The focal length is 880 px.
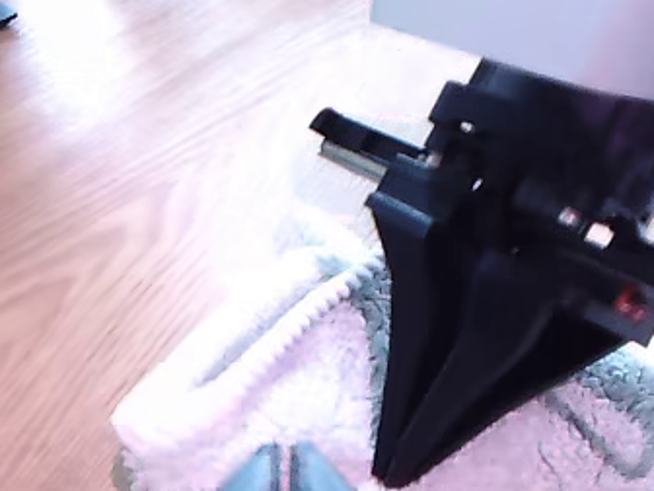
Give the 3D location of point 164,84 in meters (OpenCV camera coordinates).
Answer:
(-0.081, -0.080, 0.436)

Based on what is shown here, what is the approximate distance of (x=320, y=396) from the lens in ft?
0.917

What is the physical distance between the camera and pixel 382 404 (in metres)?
0.268

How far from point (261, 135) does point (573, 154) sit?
0.663 feet

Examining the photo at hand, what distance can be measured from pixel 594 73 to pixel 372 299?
129 mm

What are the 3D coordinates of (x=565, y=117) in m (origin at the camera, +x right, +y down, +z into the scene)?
(0.062, -0.033, 0.239)

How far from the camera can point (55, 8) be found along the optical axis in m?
0.482

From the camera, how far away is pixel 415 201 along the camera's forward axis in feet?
0.842

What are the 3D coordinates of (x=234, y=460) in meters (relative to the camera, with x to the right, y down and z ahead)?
(-0.027, 0.064, 0.256)

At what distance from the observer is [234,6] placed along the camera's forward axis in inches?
19.58

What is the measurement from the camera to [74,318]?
1.054 ft

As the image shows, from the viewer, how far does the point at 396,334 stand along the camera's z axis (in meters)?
0.266

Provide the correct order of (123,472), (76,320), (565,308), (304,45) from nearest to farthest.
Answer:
(565,308), (123,472), (76,320), (304,45)

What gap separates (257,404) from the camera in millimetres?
270

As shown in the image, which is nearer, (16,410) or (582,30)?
(582,30)

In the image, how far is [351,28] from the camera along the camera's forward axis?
48.8 cm

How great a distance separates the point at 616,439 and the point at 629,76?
0.439 ft

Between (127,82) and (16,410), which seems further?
(127,82)

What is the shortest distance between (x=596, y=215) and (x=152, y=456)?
13.6cm

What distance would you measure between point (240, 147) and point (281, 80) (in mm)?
58

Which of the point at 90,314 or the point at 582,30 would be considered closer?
the point at 582,30

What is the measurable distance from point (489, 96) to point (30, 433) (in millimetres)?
179

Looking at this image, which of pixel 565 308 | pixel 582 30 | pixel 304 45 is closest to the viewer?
pixel 582 30
